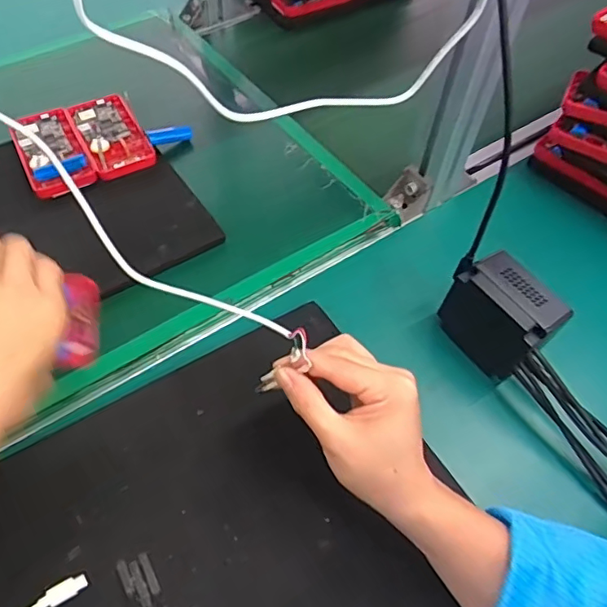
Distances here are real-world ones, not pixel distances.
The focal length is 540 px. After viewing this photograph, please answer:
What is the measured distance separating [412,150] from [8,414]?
0.437 metres

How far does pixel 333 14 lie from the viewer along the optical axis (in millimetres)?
832

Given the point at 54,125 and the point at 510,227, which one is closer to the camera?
the point at 54,125

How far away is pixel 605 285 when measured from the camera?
616 millimetres

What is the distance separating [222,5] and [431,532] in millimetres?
739

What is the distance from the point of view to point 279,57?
2.735ft

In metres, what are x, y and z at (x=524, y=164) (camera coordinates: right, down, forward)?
(0.254, -0.160, 0.624)

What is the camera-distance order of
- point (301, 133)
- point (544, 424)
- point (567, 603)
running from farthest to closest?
point (301, 133) → point (544, 424) → point (567, 603)

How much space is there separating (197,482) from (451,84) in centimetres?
38.6

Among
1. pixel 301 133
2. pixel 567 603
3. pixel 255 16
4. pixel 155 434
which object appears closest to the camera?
pixel 567 603

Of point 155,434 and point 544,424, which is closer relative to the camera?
point 155,434

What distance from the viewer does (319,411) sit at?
0.322 metres

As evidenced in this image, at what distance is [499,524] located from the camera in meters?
0.351

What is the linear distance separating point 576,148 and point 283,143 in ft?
0.999

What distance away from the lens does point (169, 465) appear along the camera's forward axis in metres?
0.402

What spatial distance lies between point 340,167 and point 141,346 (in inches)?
11.17

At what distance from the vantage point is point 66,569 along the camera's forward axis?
1.173 ft

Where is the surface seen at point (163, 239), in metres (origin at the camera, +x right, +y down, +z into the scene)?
(-0.132, -0.060, 0.498)

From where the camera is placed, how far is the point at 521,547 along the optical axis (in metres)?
0.326

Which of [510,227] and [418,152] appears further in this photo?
[510,227]

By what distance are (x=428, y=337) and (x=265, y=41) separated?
0.558 metres

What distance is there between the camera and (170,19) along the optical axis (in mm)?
742

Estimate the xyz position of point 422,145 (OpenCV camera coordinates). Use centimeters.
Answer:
(11.8, -15.7, 53.2)
